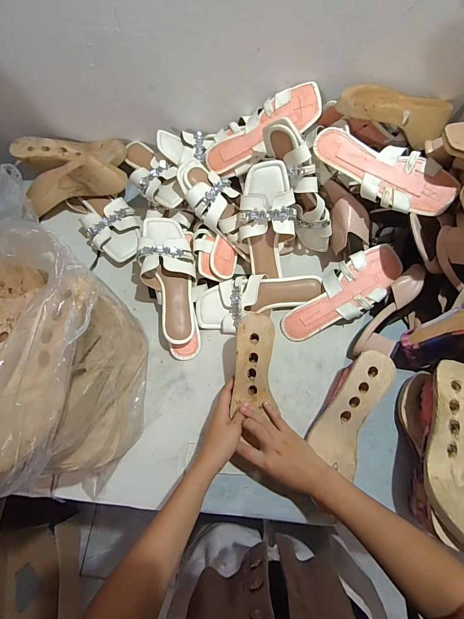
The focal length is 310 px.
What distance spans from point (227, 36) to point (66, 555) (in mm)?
1396

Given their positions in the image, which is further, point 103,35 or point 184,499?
point 103,35

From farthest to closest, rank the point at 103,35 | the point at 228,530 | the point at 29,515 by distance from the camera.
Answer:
the point at 29,515 → the point at 228,530 → the point at 103,35

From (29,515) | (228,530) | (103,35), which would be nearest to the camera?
(103,35)

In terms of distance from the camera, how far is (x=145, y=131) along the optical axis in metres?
0.658

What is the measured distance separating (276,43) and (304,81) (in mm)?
79

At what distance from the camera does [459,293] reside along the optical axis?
491 mm

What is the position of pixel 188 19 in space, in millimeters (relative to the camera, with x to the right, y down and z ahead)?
(-66, -444, 454)

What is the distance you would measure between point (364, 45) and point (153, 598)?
2.548ft

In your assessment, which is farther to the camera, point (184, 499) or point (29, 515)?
point (29, 515)

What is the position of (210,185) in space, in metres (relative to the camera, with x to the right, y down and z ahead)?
(-0.039, -0.234, 0.570)

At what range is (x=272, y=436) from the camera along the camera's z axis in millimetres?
470

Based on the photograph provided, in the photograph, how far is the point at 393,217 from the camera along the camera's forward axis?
591 mm

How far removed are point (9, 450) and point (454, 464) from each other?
543 millimetres

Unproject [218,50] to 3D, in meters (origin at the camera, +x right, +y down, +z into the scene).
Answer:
(-0.022, -0.424, 0.486)

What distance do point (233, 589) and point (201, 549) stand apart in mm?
300

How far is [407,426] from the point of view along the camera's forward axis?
1.651 ft

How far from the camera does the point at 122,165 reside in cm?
67.0

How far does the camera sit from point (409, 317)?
584 mm

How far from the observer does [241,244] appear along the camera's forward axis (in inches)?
23.42

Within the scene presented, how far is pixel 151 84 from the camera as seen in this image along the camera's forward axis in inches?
22.11

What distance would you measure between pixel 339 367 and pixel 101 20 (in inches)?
27.00
